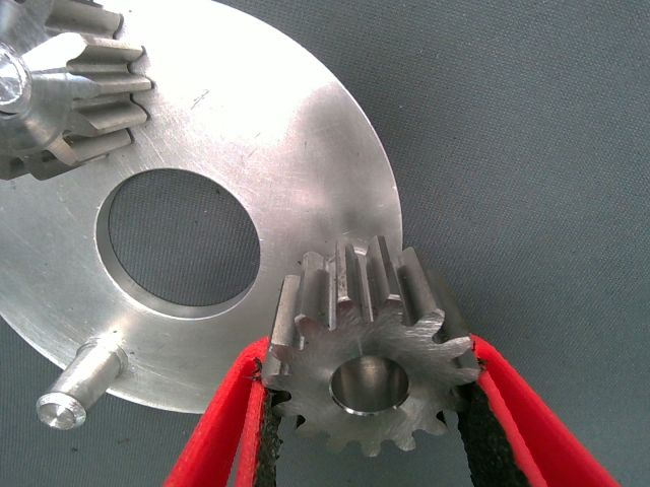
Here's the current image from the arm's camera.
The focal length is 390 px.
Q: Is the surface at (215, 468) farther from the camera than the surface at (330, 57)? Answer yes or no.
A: no
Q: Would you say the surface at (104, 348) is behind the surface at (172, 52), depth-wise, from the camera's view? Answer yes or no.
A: yes
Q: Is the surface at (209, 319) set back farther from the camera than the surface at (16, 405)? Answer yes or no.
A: no
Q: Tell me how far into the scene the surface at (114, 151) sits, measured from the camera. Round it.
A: The camera sees the surface at (114, 151) at a depth of 0.11 m.
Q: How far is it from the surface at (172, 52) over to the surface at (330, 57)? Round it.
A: The vector from the surface at (172, 52) to the surface at (330, 57) has a length of 0.04 m.
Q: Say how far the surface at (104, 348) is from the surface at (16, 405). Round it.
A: The actual distance between the surface at (104, 348) and the surface at (16, 405) is close to 0.06 m.
